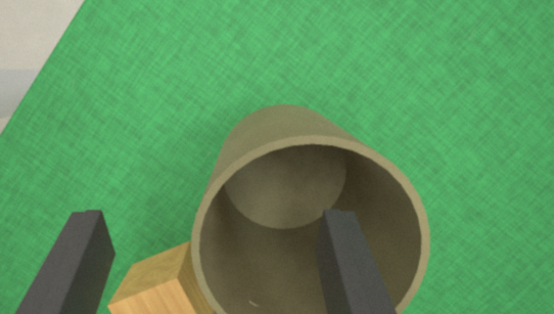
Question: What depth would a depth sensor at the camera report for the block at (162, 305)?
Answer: 0.207 m

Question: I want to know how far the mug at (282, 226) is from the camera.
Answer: 0.246 m

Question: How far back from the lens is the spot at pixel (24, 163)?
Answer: 0.227 m

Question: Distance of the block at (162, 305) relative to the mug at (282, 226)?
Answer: 0.090 m

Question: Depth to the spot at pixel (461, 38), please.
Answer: 0.229 m

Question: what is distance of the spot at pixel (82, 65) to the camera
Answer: 0.215 m

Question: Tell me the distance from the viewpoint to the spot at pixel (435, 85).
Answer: 0.235 m

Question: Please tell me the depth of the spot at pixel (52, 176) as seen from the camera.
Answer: 0.230 m

